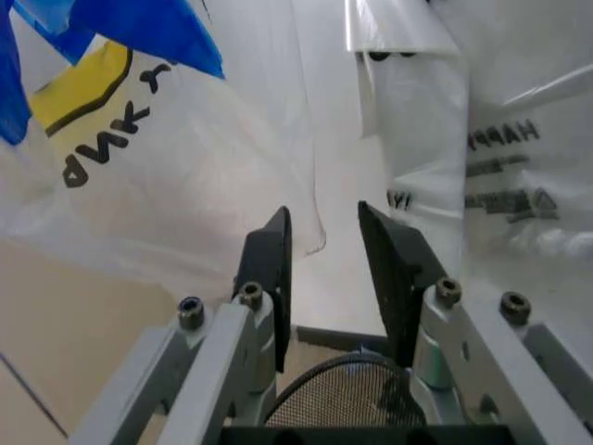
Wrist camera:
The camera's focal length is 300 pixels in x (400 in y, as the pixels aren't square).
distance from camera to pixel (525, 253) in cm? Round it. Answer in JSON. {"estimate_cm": 35}
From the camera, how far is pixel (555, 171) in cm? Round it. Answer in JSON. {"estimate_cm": 29}
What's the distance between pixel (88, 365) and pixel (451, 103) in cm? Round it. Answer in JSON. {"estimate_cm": 226}
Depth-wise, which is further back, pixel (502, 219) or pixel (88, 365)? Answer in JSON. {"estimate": "pixel (88, 365)"}
